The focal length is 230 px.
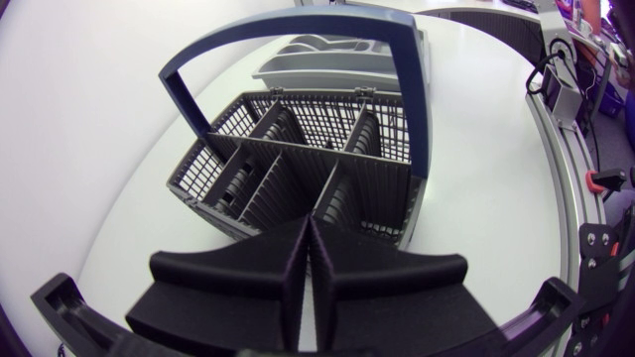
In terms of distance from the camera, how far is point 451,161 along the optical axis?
9.69 inches

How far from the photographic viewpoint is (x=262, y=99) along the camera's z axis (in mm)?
255

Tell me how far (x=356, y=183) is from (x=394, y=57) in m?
0.108

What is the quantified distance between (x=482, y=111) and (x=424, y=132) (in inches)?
11.62

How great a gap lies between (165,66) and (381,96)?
0.191 meters

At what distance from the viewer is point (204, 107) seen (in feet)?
1.875

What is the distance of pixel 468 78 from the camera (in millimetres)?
332

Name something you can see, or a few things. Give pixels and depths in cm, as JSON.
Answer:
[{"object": "basket", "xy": [297, 163], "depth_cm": 18.2}]

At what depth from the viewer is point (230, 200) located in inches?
7.79

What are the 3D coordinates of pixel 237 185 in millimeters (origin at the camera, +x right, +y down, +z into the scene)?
(-65, 22, 199)

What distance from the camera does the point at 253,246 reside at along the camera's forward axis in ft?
0.199

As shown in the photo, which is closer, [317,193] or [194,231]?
[317,193]

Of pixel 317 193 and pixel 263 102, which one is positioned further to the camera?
pixel 263 102

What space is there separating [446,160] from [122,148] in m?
0.739

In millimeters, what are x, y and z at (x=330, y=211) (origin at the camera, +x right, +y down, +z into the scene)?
(16, 34, 151)

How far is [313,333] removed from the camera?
17.3 cm

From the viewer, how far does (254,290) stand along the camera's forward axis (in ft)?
0.122

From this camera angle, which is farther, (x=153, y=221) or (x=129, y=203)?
(x=129, y=203)
